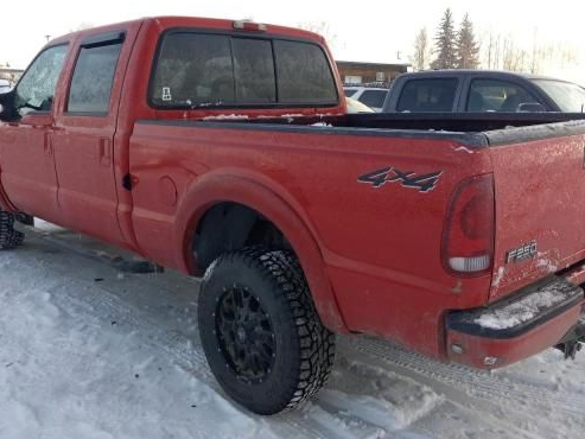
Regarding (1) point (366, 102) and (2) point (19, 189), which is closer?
(2) point (19, 189)

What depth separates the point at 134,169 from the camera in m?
3.75

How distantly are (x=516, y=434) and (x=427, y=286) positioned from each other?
1.15 metres

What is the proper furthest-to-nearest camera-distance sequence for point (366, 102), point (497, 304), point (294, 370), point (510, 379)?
point (366, 102) → point (510, 379) → point (294, 370) → point (497, 304)

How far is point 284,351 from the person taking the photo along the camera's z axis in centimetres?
292

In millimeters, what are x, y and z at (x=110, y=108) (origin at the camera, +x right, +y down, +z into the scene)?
(-1157, -707, 3908)

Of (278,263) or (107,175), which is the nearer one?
(278,263)

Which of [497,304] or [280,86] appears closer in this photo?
[497,304]

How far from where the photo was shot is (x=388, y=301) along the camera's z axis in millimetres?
2486

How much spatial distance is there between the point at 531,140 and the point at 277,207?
1.12 metres

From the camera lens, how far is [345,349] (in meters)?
3.92

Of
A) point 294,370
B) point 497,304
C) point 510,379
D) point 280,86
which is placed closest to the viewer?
point 497,304

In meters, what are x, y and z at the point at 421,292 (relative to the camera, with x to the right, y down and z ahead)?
(0.50, 0.28, 2.36)

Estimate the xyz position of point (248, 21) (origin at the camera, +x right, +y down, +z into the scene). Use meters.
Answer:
(-0.31, -1.38, 4.25)

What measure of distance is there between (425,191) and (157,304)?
2.96m

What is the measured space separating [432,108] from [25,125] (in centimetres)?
445

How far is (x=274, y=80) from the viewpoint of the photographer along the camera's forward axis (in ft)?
14.5

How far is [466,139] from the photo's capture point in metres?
2.18

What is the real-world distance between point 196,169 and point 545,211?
177 cm

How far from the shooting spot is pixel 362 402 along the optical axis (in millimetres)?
3257

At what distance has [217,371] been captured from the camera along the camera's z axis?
3324 millimetres

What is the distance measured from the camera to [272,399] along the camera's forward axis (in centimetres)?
302

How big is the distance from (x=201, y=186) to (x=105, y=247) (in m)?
3.15
